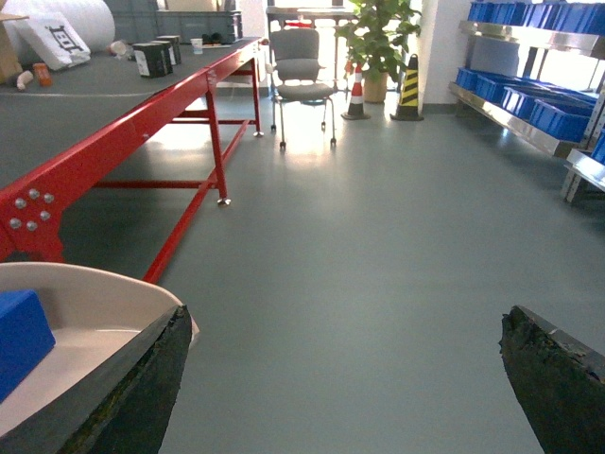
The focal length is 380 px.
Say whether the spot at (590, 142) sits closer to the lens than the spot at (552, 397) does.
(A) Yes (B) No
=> (B) No
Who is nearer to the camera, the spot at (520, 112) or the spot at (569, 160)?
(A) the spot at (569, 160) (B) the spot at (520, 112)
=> (A) the spot at (569, 160)
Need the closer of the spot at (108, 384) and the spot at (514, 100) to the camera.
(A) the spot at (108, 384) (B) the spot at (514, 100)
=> (A) the spot at (108, 384)
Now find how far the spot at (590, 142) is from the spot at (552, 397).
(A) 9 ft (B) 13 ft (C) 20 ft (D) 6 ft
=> (A) 9 ft
